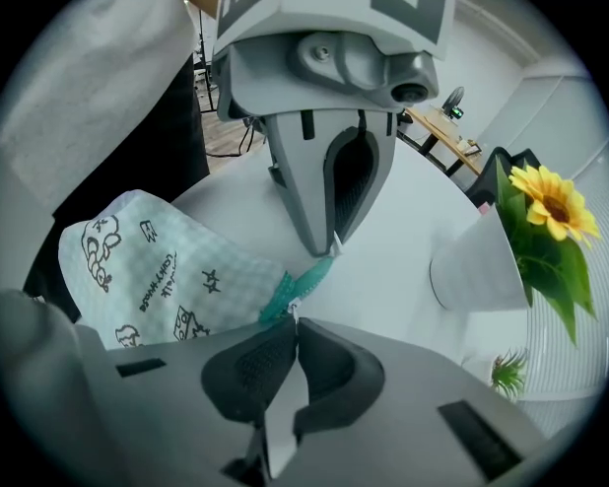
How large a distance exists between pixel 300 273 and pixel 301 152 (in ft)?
0.29

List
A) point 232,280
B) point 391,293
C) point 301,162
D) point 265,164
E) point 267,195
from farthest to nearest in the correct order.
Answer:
point 265,164, point 267,195, point 391,293, point 232,280, point 301,162

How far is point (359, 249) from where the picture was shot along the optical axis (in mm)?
142

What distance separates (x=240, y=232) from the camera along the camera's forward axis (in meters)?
0.13

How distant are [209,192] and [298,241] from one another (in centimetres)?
11.0

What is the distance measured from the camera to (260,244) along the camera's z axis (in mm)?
125

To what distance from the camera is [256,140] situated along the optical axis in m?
1.40

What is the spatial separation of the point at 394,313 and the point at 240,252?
0.479 feet

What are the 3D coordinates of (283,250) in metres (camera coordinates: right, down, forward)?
(-0.018, 0.006, 0.127)

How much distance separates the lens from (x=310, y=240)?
0.349 ft

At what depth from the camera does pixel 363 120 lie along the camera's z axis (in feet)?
0.21

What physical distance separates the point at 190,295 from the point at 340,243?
0.11 meters

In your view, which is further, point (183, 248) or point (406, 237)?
point (406, 237)

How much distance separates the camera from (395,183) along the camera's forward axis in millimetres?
206

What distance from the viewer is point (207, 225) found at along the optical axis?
0.12 metres

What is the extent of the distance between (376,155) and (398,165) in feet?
0.75

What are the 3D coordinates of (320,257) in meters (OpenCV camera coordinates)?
(0.014, 0.012, 0.127)

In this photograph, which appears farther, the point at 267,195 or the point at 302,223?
the point at 267,195

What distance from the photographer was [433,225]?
18.5 centimetres

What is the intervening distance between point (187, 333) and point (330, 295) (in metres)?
0.10

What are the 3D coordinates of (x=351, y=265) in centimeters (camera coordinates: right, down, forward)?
(4.3, 2.0, 13.2)

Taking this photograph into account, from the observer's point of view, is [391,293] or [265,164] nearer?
[391,293]

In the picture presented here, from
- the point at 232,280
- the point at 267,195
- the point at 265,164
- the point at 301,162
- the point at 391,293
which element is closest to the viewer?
the point at 301,162
